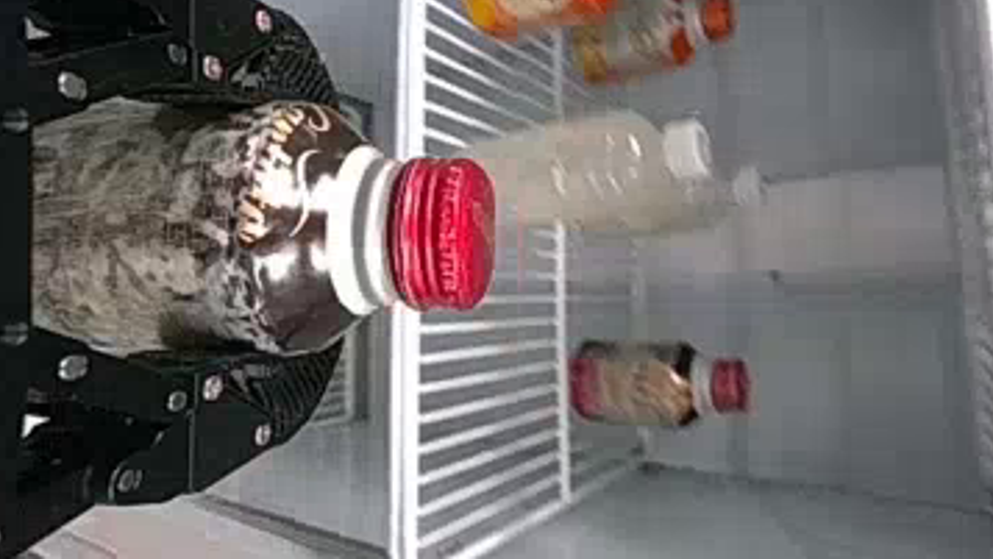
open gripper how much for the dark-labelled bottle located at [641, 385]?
Probably around 59 mm.
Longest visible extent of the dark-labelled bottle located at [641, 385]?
around 132 mm
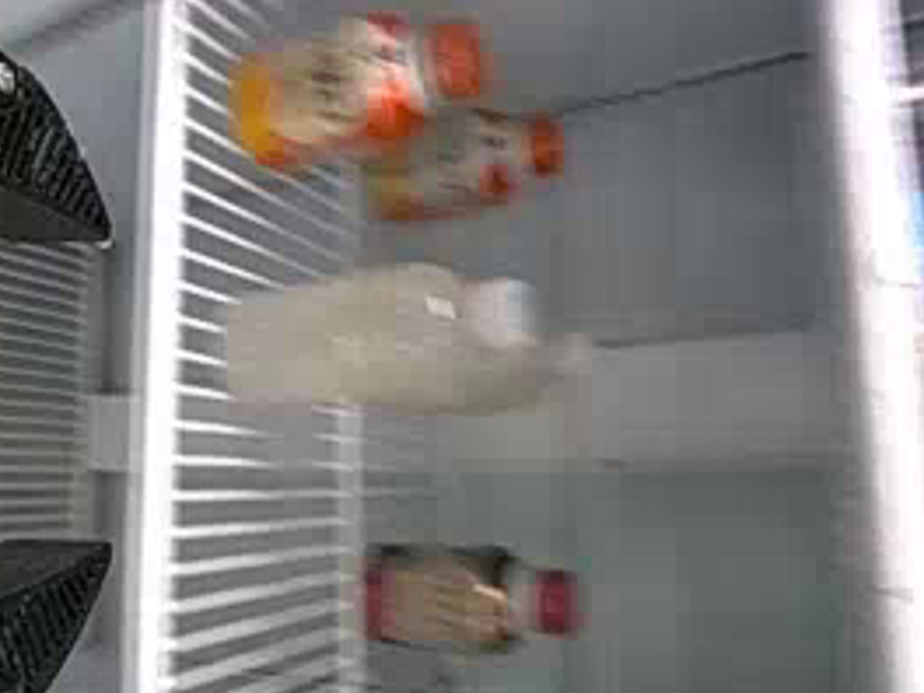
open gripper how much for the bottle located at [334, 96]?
Probably around 59 mm.
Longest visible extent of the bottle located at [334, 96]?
around 131 mm
